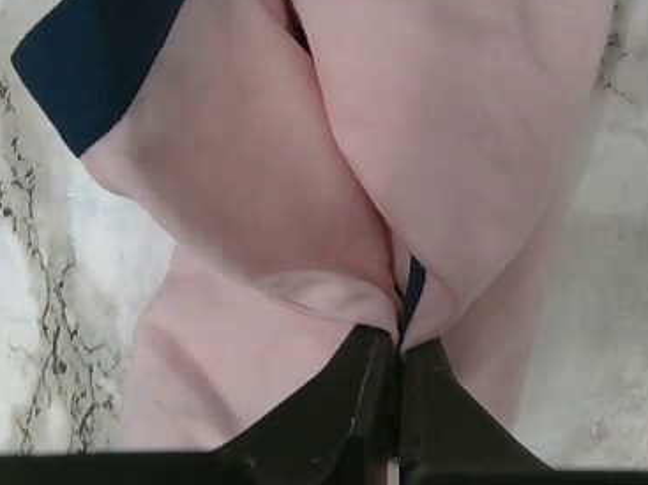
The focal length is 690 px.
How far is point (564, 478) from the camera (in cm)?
3.3
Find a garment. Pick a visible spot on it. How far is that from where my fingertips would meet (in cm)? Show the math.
Where the fingertips would meet: pixel (395, 340), depth ≈ 14.9 cm
Garment: pixel (327, 60), depth ≈ 12.6 cm
Forward = object depth - fingertip depth = 12.6 - 14.9 = -2.3 cm
Right of the fingertips ≈ -1.1 cm
Down from the fingertips ≈ -5.4 cm
Straight-line distance = √(forward² + right² + down²) = √((-2.3)² + (-1.1)² + (-5.4)²) = 6.0 cm
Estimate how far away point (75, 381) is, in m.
0.192
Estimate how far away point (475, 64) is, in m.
0.120
